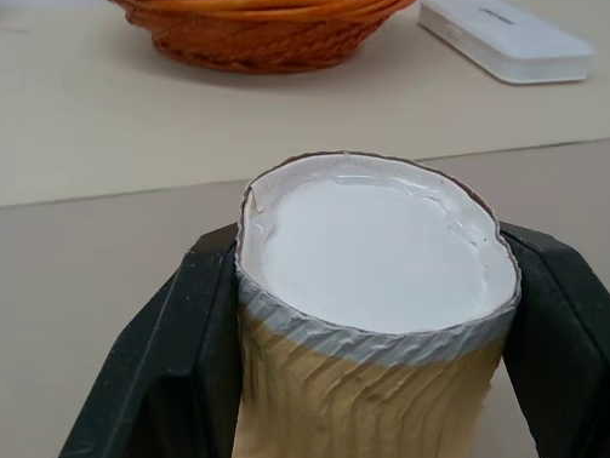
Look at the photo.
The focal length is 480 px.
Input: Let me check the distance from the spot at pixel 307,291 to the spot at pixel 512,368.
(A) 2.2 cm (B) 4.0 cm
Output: B
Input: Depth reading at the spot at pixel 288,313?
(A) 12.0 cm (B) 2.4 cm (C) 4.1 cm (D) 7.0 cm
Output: D
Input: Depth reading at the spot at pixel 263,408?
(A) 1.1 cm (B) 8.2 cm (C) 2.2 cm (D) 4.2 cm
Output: B
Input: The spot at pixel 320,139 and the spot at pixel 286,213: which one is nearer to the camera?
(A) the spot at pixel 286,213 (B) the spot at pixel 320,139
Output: A
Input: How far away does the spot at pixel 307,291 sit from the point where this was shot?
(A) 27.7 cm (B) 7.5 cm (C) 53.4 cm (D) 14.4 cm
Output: B
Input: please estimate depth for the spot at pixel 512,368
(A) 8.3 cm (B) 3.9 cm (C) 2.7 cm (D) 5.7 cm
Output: A
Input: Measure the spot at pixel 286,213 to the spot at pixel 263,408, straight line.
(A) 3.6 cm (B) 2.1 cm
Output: A
